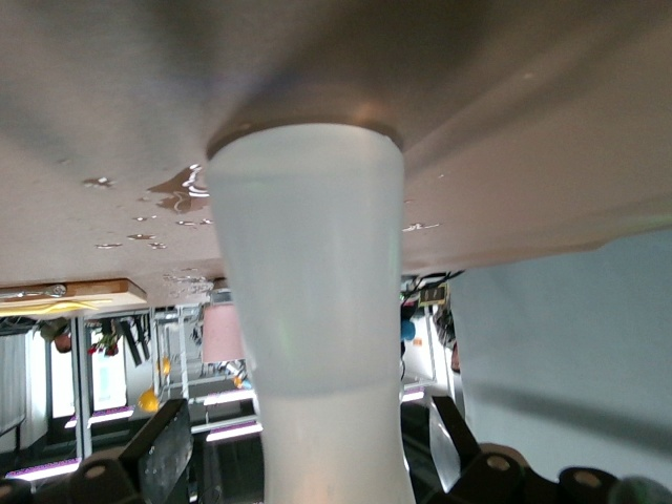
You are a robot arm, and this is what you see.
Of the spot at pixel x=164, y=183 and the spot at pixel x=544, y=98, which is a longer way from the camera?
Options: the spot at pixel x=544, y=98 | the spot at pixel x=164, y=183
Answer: the spot at pixel x=164, y=183
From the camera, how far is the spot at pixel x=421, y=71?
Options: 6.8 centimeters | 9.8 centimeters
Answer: 9.8 centimeters
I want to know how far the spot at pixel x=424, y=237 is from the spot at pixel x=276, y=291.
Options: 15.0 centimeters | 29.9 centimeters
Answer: 29.9 centimeters
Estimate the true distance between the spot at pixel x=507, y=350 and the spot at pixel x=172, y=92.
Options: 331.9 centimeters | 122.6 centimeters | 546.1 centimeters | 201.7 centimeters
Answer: 201.7 centimeters
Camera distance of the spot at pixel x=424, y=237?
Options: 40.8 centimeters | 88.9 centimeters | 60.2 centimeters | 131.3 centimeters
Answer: 40.8 centimeters
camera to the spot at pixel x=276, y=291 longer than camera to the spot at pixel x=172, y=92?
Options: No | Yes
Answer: Yes
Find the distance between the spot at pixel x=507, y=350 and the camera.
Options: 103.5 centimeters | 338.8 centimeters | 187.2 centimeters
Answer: 187.2 centimeters
